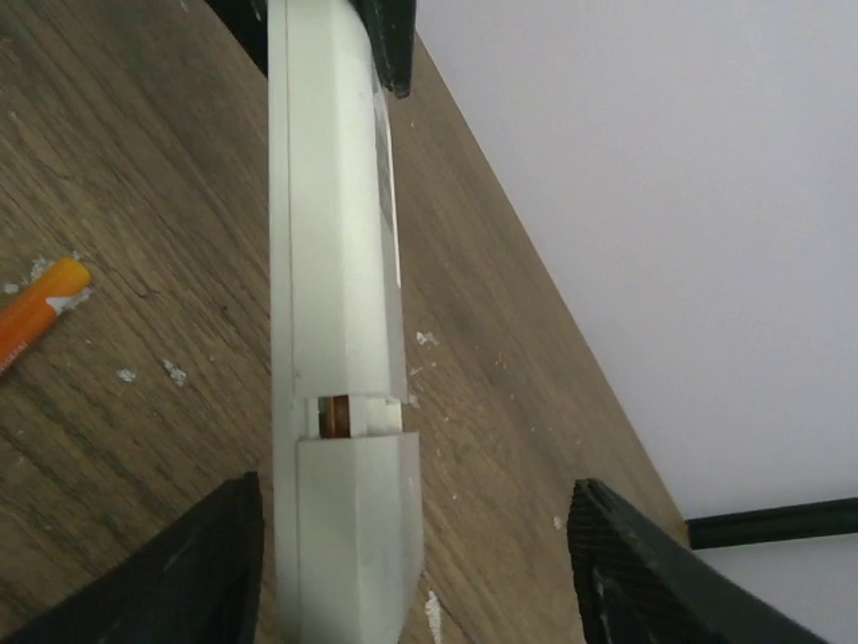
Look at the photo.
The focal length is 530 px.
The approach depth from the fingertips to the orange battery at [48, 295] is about 6.0 centimeters.
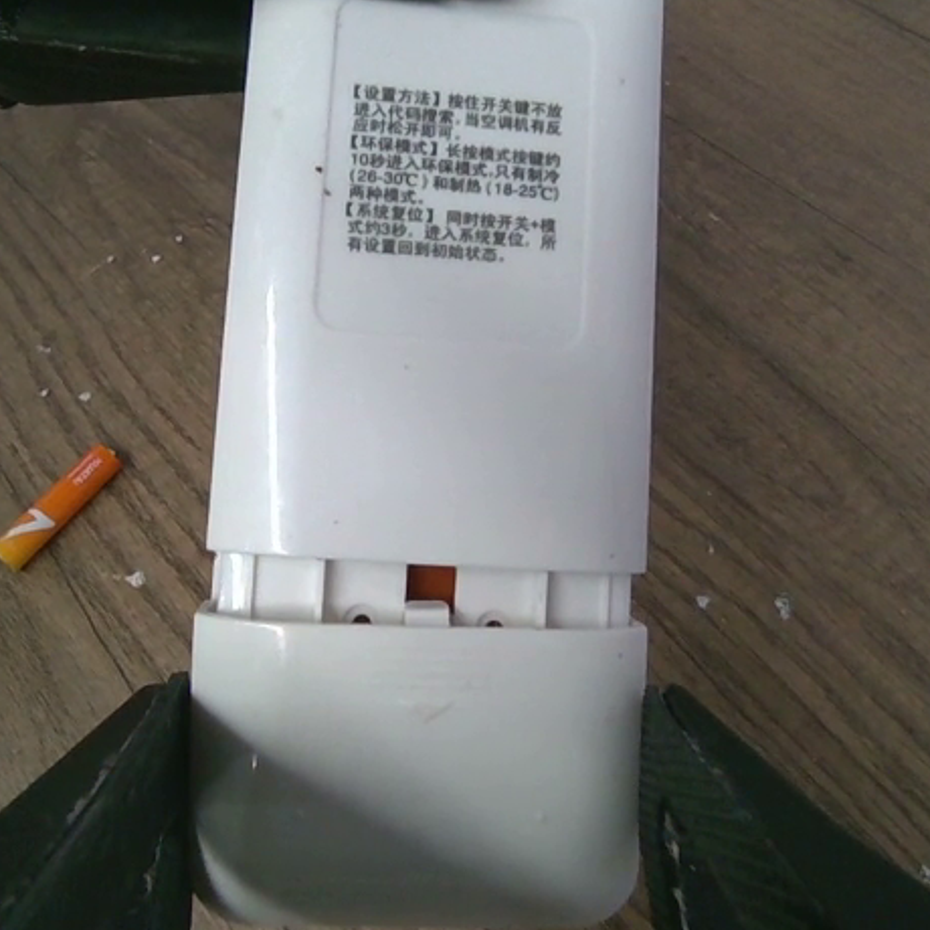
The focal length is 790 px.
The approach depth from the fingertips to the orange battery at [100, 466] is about 14.0 centimeters.
